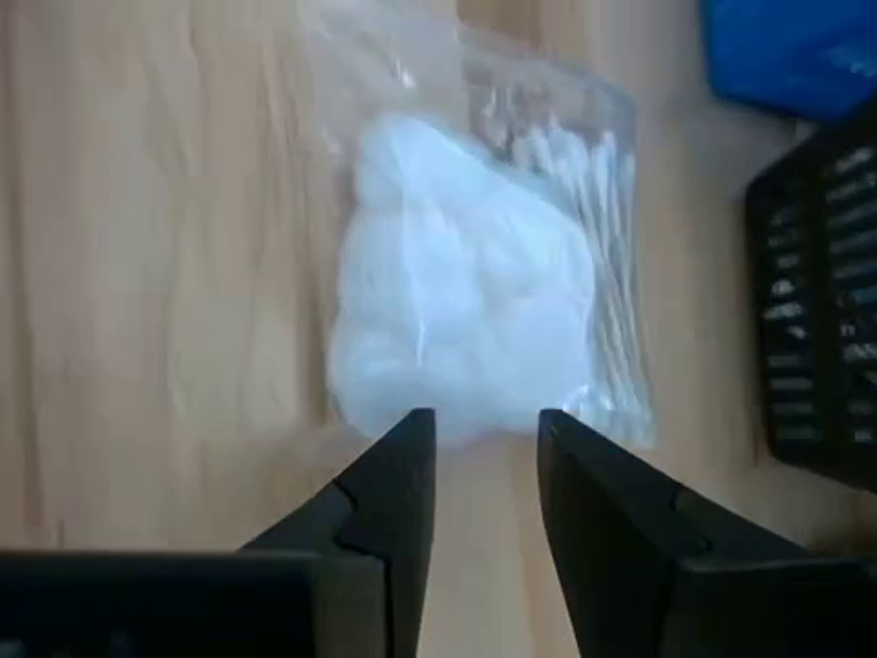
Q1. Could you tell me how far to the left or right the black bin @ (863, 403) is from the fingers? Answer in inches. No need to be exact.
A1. 4 right

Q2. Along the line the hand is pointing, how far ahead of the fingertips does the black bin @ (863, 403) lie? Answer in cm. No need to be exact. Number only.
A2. 4

